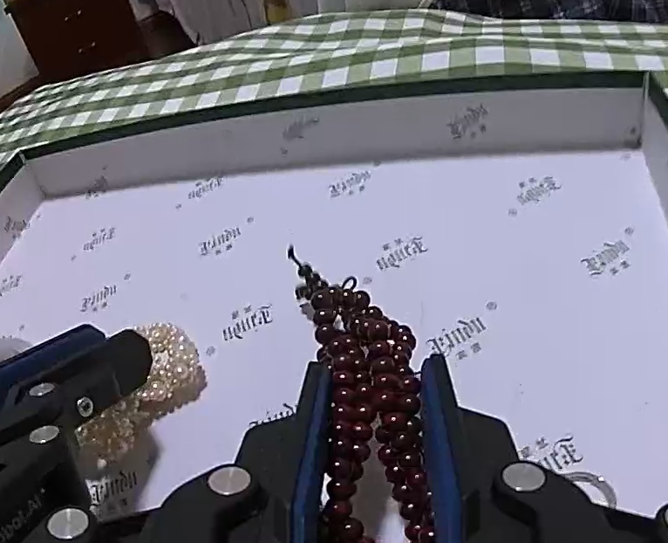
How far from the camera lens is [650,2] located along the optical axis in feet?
1.568

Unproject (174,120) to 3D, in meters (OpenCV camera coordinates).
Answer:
(-0.077, -0.071, 0.240)

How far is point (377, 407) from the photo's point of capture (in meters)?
0.122

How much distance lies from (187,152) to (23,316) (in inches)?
4.43

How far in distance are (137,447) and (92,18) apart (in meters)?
2.065

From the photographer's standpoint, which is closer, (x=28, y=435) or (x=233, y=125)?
(x=28, y=435)

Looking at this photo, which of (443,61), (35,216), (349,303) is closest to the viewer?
(349,303)

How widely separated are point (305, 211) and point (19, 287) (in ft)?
0.501

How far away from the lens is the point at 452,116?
0.209 m

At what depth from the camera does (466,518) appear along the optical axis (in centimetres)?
6.9

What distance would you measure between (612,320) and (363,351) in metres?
0.078

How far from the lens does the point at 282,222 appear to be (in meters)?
0.218

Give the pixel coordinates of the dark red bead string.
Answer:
[374, 434]

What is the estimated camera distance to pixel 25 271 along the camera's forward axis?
245mm

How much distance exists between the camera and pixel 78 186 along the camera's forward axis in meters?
0.279

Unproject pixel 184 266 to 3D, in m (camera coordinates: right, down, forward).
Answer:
(-0.062, -0.002, 0.214)

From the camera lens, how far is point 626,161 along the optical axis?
0.629 feet

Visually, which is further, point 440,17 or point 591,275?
point 440,17
